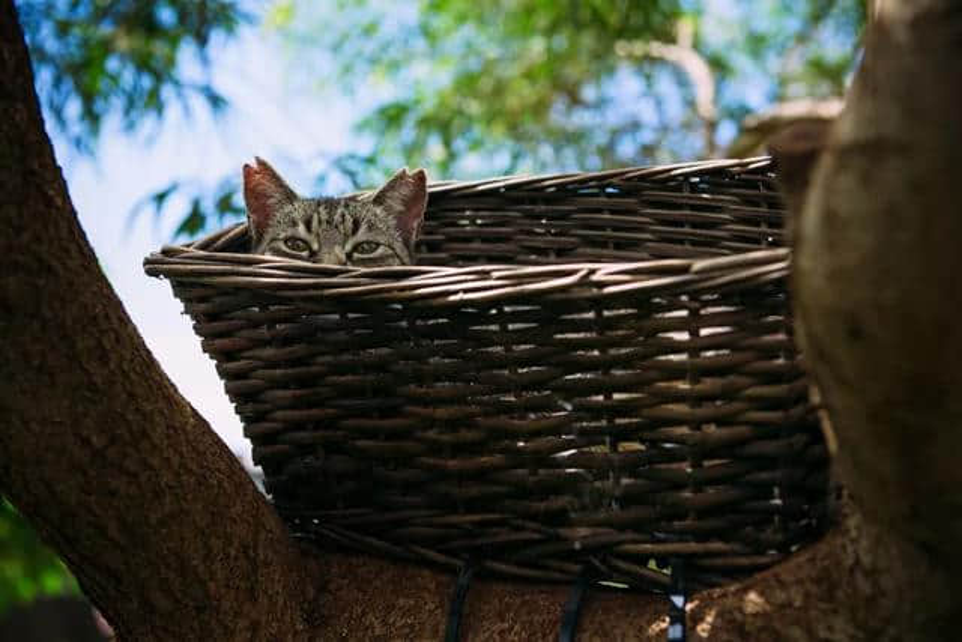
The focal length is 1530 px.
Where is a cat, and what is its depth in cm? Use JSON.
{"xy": [335, 220], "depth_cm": 113.8}
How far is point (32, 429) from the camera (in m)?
0.783
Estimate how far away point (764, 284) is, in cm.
77.7
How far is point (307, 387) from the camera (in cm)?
87.3
